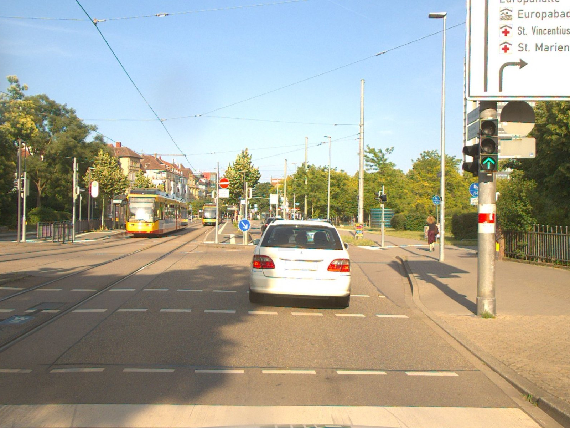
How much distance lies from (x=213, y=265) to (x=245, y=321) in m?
9.73

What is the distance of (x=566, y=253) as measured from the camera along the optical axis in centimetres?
1999

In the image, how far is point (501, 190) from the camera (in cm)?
2033

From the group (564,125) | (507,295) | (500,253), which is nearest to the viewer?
(507,295)

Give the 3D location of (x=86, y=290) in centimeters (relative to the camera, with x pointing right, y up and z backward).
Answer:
(-405, -148, -1168)

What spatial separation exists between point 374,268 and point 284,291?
35.3ft

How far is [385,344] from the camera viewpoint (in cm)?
717

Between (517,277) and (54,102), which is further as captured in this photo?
(54,102)

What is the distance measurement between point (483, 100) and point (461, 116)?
0.49 m

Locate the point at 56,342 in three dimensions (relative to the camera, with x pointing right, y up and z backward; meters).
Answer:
(-2.71, -1.46, -6.80)

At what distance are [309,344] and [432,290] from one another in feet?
20.5

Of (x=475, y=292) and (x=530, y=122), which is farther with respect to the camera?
(x=530, y=122)

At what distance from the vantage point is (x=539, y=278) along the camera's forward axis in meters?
14.4

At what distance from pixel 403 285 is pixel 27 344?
9.53m

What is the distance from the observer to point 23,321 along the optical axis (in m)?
7.98

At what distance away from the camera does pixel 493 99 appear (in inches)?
368

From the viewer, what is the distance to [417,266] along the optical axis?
59.7 ft

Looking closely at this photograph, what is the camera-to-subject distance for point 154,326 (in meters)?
7.87

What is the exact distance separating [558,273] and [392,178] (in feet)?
145

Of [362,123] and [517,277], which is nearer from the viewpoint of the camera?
[517,277]

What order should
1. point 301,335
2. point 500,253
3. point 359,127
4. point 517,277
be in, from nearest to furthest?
point 301,335
point 517,277
point 500,253
point 359,127

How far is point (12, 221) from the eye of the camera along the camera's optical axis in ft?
160

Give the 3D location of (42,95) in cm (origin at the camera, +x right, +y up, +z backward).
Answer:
(-2701, 1252, -6344)
